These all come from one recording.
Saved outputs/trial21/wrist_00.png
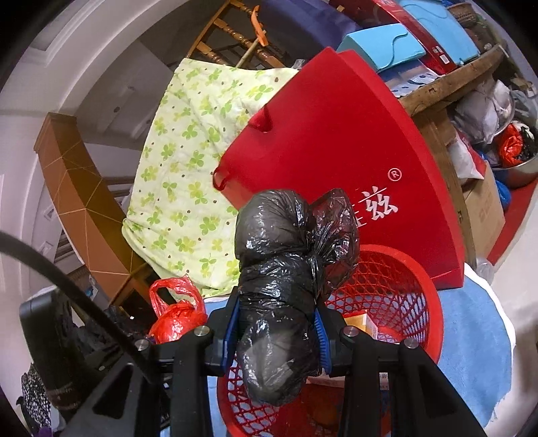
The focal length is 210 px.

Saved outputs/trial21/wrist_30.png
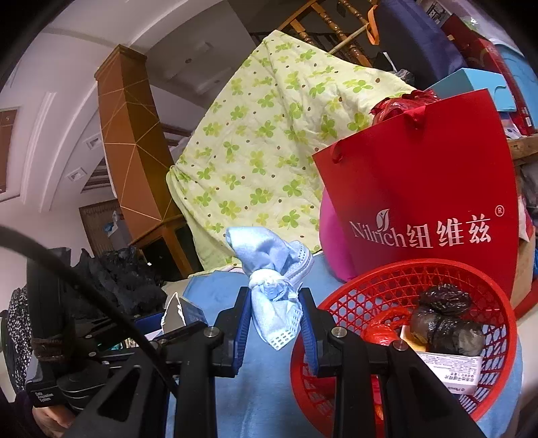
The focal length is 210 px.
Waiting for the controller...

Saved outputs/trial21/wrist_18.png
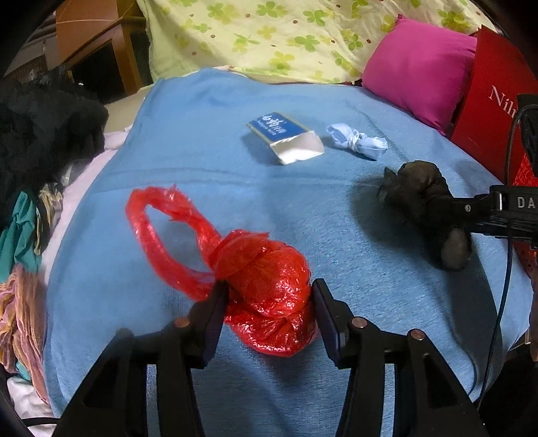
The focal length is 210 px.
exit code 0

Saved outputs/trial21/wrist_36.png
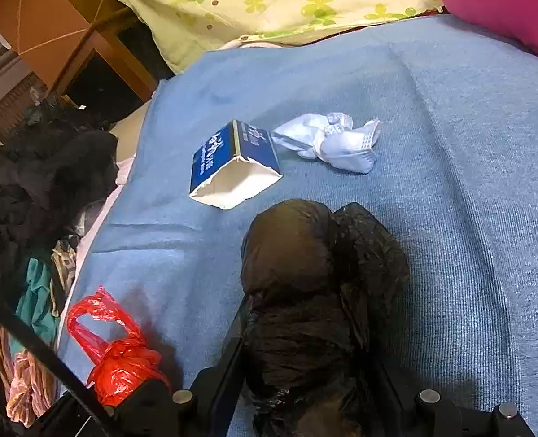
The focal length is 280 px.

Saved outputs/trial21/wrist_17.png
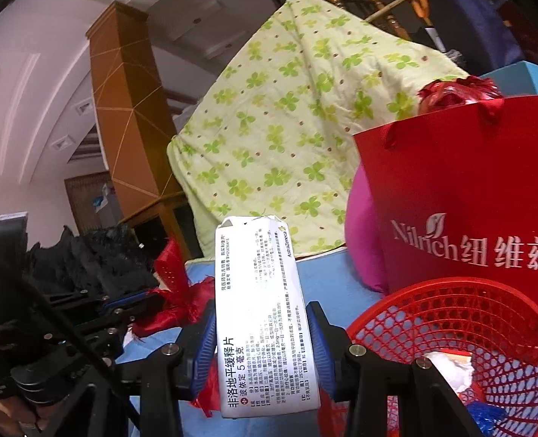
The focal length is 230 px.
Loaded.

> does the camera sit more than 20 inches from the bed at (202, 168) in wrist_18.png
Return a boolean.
false
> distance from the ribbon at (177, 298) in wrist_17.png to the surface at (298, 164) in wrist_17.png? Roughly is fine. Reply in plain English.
It's about 39 inches.
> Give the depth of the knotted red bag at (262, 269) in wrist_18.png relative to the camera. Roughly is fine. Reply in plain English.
Depth: 4 inches.
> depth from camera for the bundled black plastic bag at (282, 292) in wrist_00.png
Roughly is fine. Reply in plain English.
Somewhere near 4 inches.
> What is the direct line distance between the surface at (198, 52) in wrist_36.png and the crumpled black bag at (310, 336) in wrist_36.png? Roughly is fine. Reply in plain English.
My estimate is 40 inches.
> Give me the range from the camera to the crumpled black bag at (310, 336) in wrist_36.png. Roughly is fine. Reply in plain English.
It's about 3 inches away.
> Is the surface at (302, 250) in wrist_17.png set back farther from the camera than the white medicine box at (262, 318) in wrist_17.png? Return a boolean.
true
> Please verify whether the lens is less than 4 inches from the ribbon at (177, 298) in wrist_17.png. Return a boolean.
false
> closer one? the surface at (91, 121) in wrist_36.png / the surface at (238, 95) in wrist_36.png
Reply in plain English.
It's the surface at (238, 95) in wrist_36.png.
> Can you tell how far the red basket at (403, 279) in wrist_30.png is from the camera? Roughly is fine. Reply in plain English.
10 inches or so.
